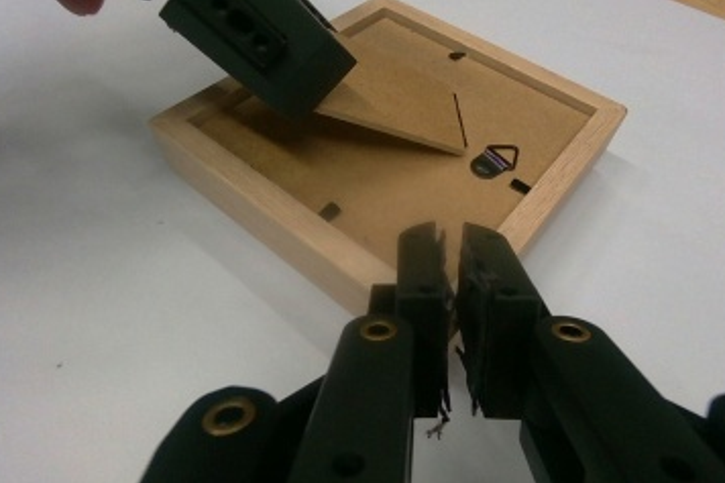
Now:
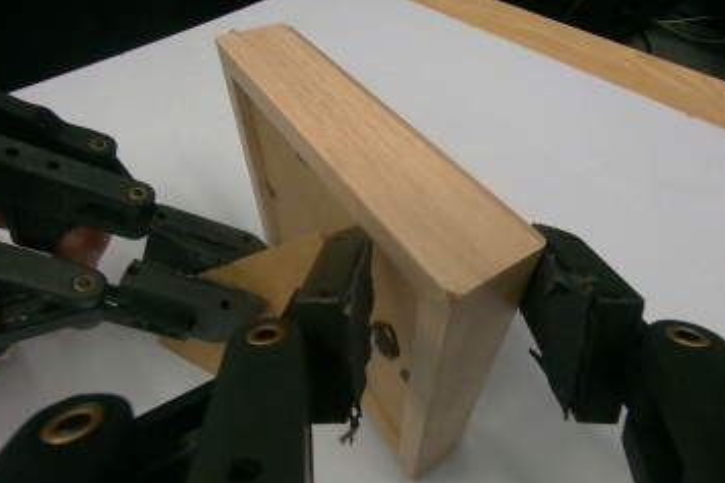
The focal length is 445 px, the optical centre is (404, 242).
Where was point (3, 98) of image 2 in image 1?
moved
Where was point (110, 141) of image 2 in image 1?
moved
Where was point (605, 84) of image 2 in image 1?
out of view
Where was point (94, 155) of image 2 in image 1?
moved
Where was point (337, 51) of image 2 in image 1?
out of view
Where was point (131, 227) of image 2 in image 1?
moved
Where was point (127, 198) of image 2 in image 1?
moved
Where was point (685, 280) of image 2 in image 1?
[655, 128]
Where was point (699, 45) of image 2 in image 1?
out of view
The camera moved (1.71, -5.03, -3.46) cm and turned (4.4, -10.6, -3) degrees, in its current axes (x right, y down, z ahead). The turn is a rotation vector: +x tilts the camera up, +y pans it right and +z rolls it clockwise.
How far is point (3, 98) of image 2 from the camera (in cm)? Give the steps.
Same point in image 1: it moved, so can't triangulate
Depth ≈ 13.5 cm
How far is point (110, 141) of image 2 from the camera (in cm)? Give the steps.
Same point in image 1: it moved, so can't triangulate
Depth ≈ 15.0 cm
